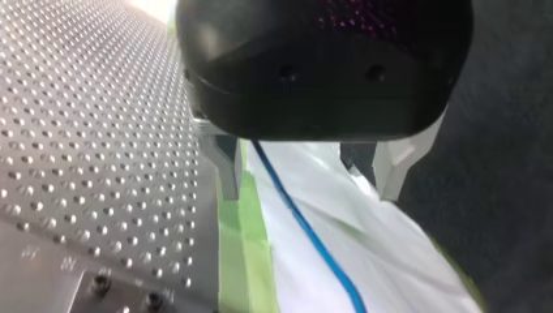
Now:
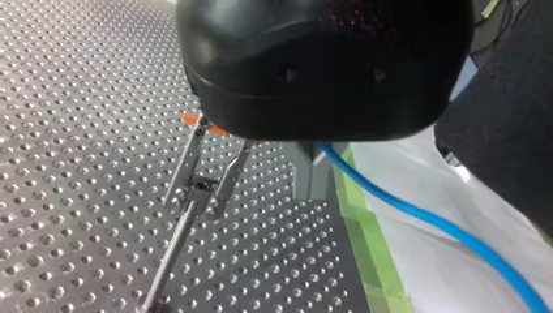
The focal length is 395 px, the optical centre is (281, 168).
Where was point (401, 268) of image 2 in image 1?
[270, 223]
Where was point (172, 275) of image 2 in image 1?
out of view
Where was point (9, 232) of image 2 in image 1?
out of view
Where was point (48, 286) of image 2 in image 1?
out of view
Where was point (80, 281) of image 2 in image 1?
out of view
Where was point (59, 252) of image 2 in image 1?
out of view
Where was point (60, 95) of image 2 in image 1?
out of view
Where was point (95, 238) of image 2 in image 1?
out of view
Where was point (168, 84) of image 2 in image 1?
[40, 17]
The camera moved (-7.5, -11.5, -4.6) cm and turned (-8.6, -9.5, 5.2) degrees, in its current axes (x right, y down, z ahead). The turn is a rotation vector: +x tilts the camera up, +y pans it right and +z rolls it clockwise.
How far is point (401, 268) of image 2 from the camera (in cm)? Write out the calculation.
Match in image 1: (270, 223)
Lens distortion: small
Corrected for the turn = (270, 223) rotated by (8.6, 9.5, -5.2) degrees = (338, 161)
Disparity in y = 161 − 268 = -107 px
Pixels from centre = 161 − 168 = -7 px
Depth = (focal length × move down − pixels from centre × move ahead) ÷ disparity = (395 × (-11.5) − (-7) × (-4.6)) ÷ (-107) = (-4542.5 − 32.2) ÷ (-107) = -4574.7 ÷ (-107) = 42.8 cm
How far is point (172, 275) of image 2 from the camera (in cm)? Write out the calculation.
Match in image 1: out of view, so can't triangulate
Estimated depth ≈ 30.8 cm
